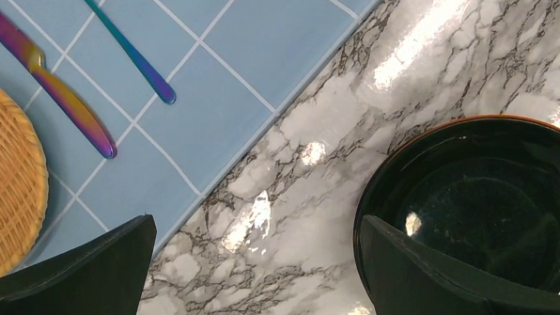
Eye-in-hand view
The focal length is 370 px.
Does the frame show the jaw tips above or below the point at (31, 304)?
Above.
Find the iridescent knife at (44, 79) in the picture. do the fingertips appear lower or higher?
Lower.
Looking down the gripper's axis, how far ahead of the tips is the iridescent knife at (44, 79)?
17.0 centimeters.
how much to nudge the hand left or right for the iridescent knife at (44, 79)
Left by 17.8 centimeters.
